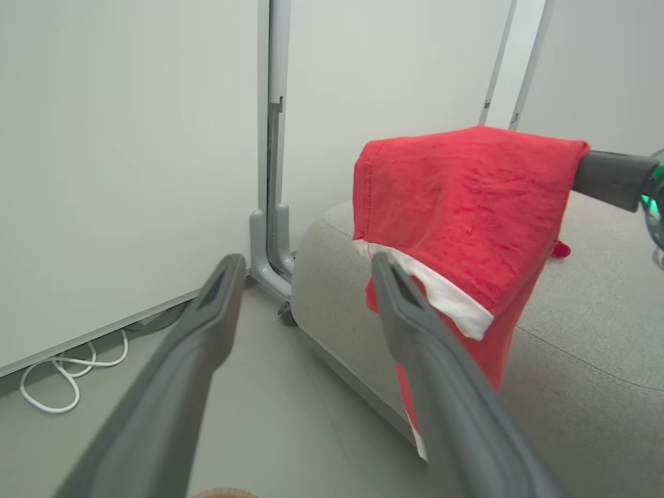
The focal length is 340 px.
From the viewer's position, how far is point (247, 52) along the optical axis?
0.640 metres

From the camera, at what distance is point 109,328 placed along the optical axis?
26.39 inches

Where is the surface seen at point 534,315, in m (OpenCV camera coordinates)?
(0.225, 0.073, 0.383)

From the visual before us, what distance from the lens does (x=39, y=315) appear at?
22.16 inches

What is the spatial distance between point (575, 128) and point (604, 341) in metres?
1.168

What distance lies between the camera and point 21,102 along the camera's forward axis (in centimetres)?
43.4

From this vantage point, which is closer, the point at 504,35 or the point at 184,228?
the point at 184,228

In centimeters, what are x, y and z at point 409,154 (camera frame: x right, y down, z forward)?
(4.9, -6.0, 21.4)

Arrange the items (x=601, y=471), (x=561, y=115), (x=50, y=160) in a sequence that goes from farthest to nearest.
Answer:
(x=561, y=115)
(x=50, y=160)
(x=601, y=471)

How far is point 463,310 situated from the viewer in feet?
0.537

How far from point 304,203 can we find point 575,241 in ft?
2.040

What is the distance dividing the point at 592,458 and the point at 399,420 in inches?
10.03

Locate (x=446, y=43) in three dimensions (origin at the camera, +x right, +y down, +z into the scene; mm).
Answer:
(366, -659, 1060)

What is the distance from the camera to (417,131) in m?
1.161

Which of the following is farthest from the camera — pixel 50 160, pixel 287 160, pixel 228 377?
pixel 287 160

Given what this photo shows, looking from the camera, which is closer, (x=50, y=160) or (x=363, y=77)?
(x=50, y=160)

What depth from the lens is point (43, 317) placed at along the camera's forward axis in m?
0.569

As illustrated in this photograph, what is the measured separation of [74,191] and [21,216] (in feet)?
0.274

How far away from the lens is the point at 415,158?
21.0 cm

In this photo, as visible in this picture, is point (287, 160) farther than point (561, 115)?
No

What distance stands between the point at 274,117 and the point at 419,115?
1.932 feet

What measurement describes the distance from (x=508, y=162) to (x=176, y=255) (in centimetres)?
68.7

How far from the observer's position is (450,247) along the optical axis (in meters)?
0.174
